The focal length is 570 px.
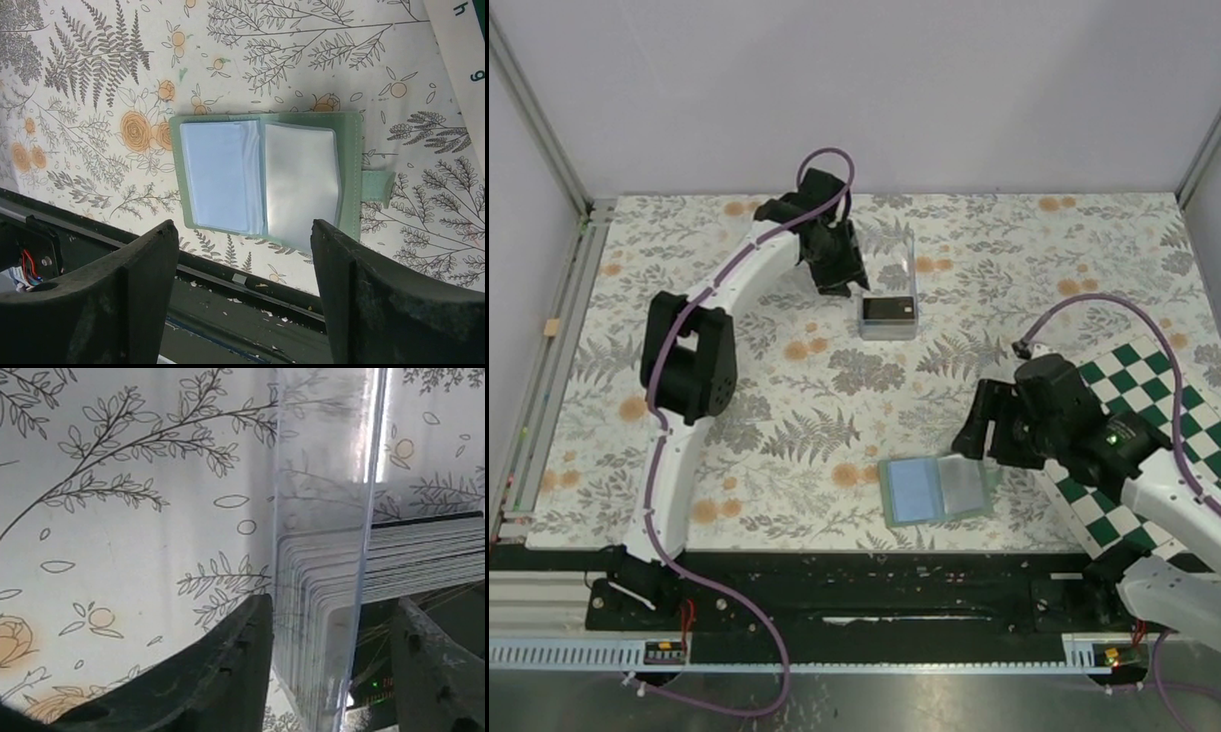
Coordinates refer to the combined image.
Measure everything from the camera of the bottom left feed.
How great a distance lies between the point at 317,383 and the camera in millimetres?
177

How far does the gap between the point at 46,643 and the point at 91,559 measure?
32 mm

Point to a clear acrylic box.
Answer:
(336,407)

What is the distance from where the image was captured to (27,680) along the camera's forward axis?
199 millimetres

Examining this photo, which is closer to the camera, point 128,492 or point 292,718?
point 128,492

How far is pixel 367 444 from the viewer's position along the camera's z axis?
0.193m

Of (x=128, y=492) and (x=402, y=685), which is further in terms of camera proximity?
(x=128, y=492)

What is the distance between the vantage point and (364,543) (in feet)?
0.605

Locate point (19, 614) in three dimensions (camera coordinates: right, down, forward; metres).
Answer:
(-0.067, 0.020, 0.188)

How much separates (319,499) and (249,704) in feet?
0.335

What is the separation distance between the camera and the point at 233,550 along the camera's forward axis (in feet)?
0.649

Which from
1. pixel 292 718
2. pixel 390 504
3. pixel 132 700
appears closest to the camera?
pixel 132 700

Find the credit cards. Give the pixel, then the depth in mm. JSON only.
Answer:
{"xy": [463, 594], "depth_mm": 171}

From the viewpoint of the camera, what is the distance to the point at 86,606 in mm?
192

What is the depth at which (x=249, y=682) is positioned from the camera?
0.356 feet

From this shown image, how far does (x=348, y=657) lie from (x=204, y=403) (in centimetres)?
8.6

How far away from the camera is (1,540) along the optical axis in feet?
0.577

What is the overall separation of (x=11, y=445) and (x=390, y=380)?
0.378 feet

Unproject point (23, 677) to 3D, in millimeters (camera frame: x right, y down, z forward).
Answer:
(-69, 41, 199)
